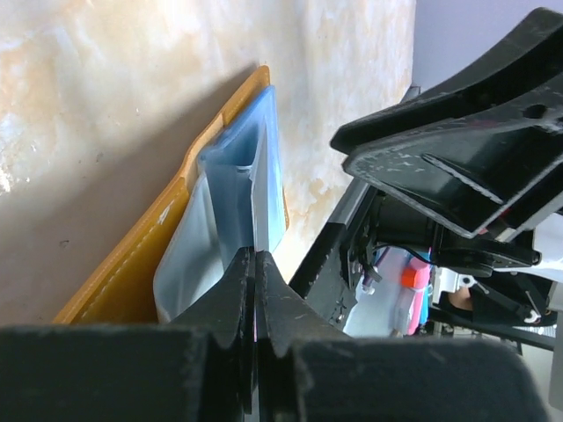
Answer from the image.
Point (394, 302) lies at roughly 73.7 cm from the camera.
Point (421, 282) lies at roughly 80.0 cm from the camera.
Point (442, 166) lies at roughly 18.5 cm from the camera.
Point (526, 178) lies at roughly 18.4 cm from the camera.
